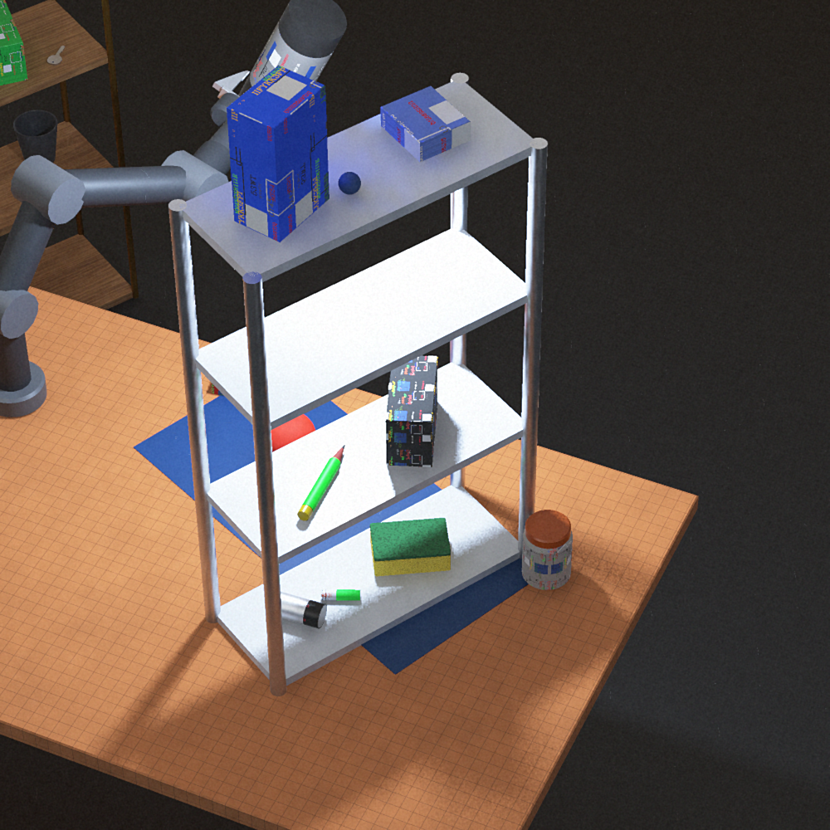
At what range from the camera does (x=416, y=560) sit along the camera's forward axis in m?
3.568

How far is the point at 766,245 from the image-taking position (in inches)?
197.06

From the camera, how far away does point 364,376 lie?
320.0cm

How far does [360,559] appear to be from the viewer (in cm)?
360.7

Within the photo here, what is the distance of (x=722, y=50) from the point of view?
542.6cm

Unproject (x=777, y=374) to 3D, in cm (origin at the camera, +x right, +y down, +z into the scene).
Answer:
(62.7, -7.0, 476.1)

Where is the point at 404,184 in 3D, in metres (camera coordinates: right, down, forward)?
(-0.012, -0.259, 3.092)

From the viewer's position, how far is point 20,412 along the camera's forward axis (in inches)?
150.04

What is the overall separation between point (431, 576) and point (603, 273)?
1481 mm

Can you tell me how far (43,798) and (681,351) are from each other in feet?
4.620

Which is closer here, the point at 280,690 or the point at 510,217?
the point at 280,690

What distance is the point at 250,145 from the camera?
2951 millimetres

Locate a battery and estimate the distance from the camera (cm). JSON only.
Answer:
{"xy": [341, 594], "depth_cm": 354.5}

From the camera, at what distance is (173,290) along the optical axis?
492.7 centimetres

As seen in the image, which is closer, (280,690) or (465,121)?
(465,121)

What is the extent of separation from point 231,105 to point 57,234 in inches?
84.68

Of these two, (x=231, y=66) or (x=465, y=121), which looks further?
(x=231, y=66)

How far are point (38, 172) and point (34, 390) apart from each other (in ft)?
1.066
